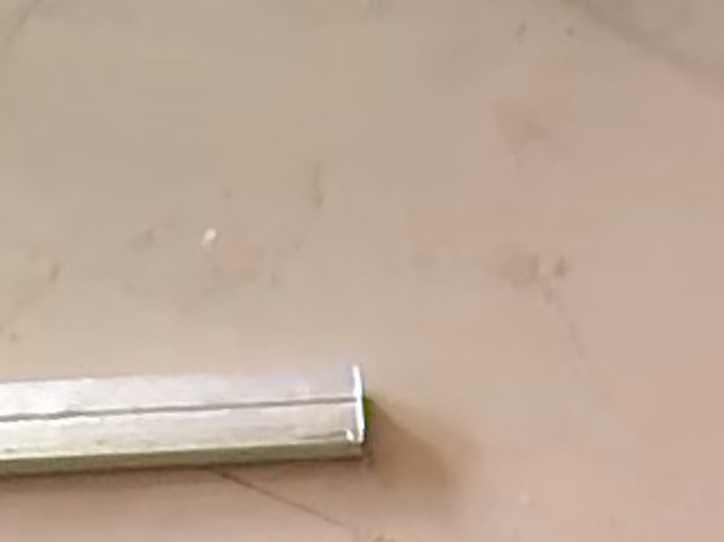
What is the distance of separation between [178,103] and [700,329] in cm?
26.6

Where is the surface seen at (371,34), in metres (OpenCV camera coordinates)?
(0.005, -0.117, 0.640)

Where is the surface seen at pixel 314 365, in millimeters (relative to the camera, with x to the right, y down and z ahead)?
(-20, 40, 541)

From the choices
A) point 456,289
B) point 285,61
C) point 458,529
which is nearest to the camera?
point 458,529

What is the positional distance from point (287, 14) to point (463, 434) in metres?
0.250

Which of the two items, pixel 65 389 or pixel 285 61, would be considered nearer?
pixel 65 389

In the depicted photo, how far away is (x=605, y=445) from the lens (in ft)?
1.746

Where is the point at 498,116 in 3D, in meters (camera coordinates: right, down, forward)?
(0.065, -0.073, 0.614)

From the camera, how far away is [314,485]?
0.521 meters

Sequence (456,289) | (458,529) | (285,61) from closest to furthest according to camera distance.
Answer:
(458,529) < (456,289) < (285,61)

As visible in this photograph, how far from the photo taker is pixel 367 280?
568mm

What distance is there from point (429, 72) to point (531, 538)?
0.236 m

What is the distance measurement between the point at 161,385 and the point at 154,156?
12.9cm

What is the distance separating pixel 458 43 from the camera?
0.638 metres

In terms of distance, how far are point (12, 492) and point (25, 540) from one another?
2.2 cm

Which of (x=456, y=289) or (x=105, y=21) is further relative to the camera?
(x=105, y=21)

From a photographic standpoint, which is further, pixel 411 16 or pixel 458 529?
pixel 411 16

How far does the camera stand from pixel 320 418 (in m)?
0.519

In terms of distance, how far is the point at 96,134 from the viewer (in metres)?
0.622

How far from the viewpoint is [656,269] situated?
1.900 feet

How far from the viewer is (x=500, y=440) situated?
1.741ft

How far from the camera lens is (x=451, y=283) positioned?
57.4 centimetres
